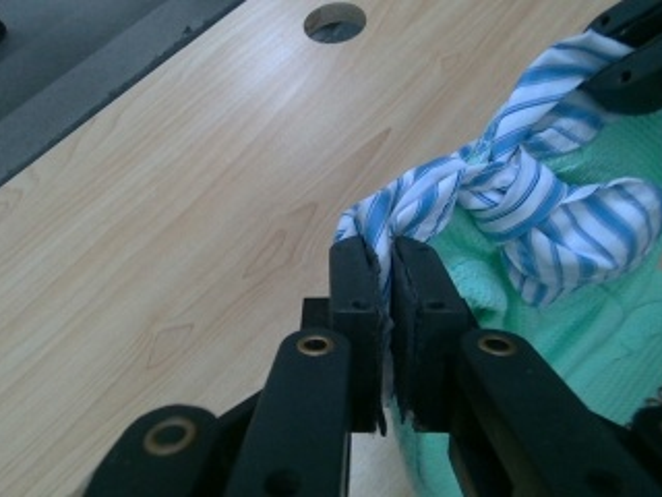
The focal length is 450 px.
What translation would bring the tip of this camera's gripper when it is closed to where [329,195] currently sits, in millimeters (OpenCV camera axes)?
(-10, -39, 158)

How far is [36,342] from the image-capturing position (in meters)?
0.251

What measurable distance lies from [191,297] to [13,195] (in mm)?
160

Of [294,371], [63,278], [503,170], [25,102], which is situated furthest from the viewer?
[25,102]

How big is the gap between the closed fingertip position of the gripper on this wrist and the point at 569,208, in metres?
0.054

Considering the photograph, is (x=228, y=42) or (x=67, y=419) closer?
(x=67, y=419)

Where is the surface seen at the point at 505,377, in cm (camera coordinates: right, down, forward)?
(2.4, 1.8, 6.1)

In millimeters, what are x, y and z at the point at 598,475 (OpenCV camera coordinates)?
(28, 24, 46)

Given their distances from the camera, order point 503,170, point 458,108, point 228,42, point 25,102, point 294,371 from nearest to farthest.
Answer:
1. point 294,371
2. point 503,170
3. point 458,108
4. point 228,42
5. point 25,102

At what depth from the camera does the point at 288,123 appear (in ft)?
0.992

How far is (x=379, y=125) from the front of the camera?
292 millimetres

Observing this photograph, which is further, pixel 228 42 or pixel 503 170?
pixel 228 42

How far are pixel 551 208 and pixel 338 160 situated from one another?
186 mm

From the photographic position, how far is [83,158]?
0.312 metres

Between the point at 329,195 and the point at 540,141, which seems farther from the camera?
the point at 329,195

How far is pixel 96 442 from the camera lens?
8.72 inches

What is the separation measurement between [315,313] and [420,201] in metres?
0.034

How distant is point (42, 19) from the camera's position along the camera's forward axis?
1.309m

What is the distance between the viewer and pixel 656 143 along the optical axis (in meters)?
0.125

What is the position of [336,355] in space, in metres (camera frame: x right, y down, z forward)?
(0.001, 0.016, 0.068)

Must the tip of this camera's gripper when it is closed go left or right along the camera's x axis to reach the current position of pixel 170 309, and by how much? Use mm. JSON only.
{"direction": "left", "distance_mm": 99}

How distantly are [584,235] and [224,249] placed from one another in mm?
196

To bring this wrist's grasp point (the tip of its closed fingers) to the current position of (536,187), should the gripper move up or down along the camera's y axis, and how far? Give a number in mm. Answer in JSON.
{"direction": "up", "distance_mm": 22}

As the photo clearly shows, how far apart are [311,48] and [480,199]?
26.8 centimetres

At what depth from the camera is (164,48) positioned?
117.3cm

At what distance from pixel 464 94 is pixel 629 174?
18.7 cm

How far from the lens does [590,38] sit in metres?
0.107
